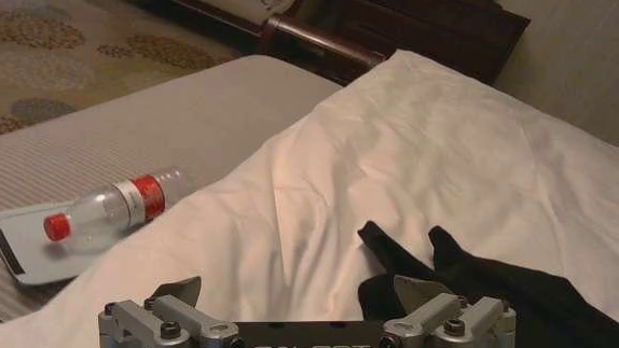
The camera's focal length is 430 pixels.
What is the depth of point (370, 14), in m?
2.737
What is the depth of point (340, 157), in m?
0.572
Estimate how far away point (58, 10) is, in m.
2.635
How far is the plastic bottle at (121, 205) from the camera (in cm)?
59.6
